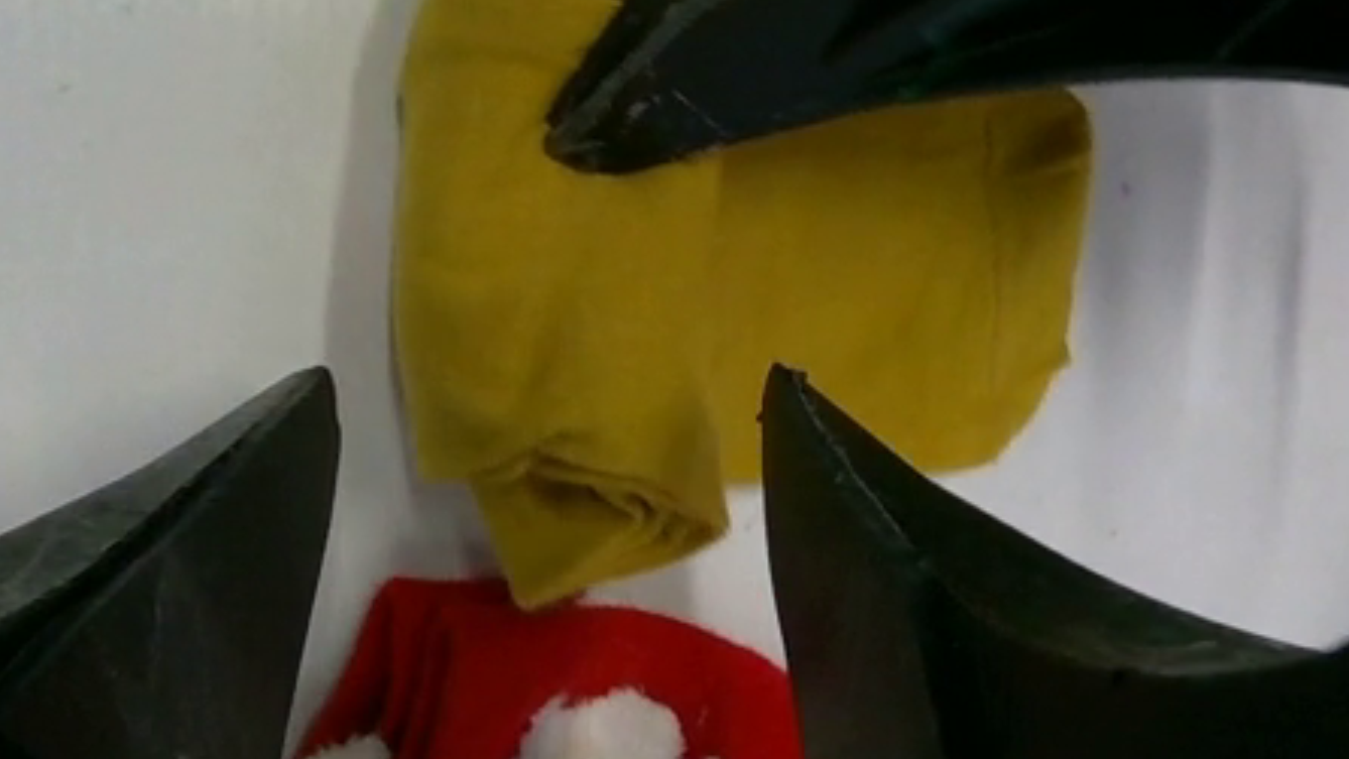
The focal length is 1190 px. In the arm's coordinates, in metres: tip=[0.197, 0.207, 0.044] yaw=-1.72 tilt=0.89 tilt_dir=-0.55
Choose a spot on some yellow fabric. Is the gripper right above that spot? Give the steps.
Yellow fabric: at (594, 322)
Where the gripper would land: (519, 390)
Gap right in the image ~ 0.011 m
Gap up in the image ~ 0.009 m
Image right, in the arm's axes = (cos(yaw), sin(yaw)) = (cos(-1.72), sin(-1.72)) = (-0.149, -0.989)
Image up, in the arm's axes = (-sin(yaw), cos(yaw)) = (0.989, -0.149)
Move = gap right * image right + gap up * image up = 0.011 * (-0.149, -0.989) + 0.009 * (0.989, -0.149) = (0.007, -0.012) m
Target = tip + move = (0.197, 0.207) + (0.007, -0.012) = (0.204, 0.195) m
Distance to move = sqrt(0.007**2 + (-0.012)**2) = 0.014 m
Lined up (within 0.02 m)? 0.014 < 0.02, so yes
